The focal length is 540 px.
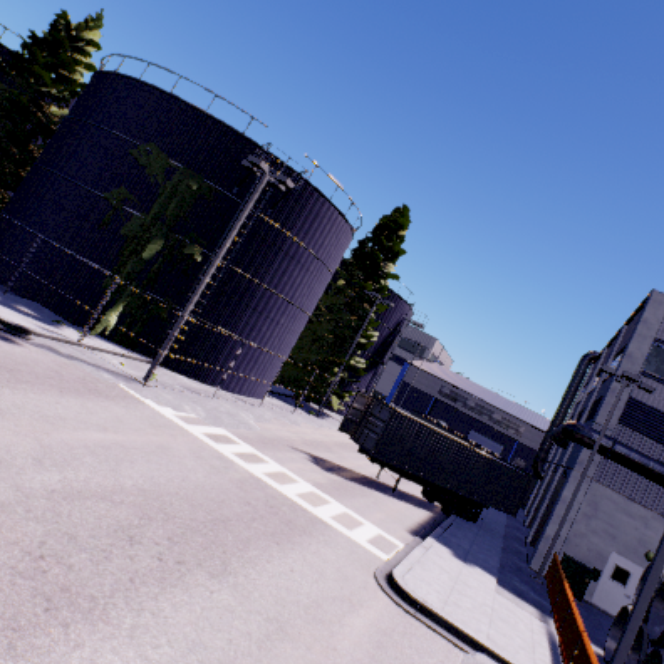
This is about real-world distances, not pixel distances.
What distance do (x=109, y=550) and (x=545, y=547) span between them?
21.9 m

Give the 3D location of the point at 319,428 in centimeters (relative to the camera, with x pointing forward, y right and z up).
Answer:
(3604, -62, -620)

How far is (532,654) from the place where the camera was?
14.0 m

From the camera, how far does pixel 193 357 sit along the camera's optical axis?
93.9ft

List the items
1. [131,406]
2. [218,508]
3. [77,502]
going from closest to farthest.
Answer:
1. [77,502]
2. [218,508]
3. [131,406]

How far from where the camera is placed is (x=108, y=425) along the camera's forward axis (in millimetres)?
15951

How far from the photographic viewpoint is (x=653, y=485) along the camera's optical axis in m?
24.5

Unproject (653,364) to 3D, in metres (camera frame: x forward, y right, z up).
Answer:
(25.57, 16.17, -1.62)

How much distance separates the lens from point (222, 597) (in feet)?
33.0

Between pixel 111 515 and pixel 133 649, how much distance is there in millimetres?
3673

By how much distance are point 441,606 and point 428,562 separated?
10.7 feet

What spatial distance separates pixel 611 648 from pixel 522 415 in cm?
5938

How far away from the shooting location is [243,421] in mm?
25327

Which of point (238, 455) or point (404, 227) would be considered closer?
point (238, 455)

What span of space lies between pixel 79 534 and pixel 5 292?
18674 millimetres

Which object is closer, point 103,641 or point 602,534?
point 103,641

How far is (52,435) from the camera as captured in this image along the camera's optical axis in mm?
13359

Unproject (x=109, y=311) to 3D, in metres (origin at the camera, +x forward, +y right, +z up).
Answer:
(25.74, -9.99, 1.07)

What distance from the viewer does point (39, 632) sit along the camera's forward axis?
7.25 m

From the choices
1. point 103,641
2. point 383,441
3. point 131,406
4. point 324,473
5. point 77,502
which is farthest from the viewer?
point 383,441

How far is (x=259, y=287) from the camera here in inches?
1166

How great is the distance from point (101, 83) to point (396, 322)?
31.3m
